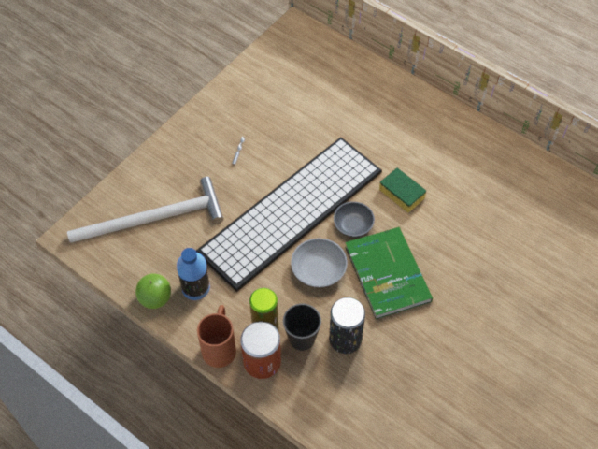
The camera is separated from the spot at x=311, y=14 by 2.3 metres.
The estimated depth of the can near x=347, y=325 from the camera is 1.7 metres.
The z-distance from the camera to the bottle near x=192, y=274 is 1.8 metres.
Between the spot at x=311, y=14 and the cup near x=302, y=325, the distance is 0.9 metres.
